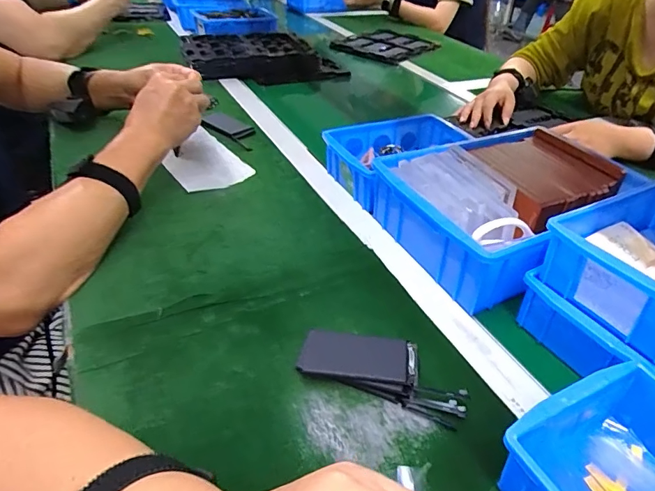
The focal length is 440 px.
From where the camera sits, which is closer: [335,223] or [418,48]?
[335,223]

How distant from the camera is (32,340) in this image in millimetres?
655

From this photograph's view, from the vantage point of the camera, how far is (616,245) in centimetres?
36.5

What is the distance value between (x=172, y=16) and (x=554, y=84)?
3.807 ft

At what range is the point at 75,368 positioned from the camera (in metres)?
0.378

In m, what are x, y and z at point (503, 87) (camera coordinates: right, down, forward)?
(0.349, -0.314, 0.843)

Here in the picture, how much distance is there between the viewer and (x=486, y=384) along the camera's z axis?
361mm

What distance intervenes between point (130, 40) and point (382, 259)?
3.544 feet

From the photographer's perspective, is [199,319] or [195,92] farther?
[195,92]

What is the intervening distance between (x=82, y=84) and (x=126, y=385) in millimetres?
571

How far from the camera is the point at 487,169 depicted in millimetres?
509

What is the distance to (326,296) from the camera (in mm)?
442

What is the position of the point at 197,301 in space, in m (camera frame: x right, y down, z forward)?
(-0.123, 0.053, 0.433)

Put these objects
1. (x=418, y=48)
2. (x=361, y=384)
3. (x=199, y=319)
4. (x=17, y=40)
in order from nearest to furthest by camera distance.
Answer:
(x=361, y=384) < (x=199, y=319) < (x=17, y=40) < (x=418, y=48)

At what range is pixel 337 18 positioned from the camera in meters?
1.626

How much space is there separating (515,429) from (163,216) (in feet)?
1.482

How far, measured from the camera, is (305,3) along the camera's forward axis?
5.136 feet

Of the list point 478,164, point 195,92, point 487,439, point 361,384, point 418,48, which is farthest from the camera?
point 418,48

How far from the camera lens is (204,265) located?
480 mm

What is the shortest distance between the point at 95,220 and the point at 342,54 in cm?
93.9

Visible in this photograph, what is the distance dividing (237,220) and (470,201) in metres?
0.282

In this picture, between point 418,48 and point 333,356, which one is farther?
point 418,48

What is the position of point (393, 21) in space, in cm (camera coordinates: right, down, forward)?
(24.3, -81.1, 157.8)
